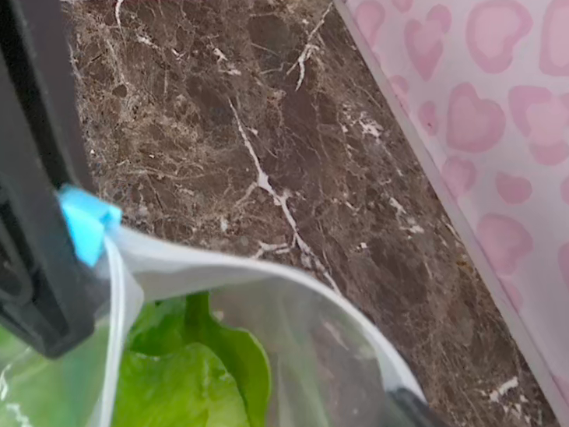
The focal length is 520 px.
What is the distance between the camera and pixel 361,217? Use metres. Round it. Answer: 0.59
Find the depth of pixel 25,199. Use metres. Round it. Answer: 0.09
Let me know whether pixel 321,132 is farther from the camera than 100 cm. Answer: Nope
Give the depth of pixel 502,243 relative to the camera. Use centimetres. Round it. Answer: 64
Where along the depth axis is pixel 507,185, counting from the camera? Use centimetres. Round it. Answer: 62
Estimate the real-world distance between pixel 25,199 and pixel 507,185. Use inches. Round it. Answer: 24
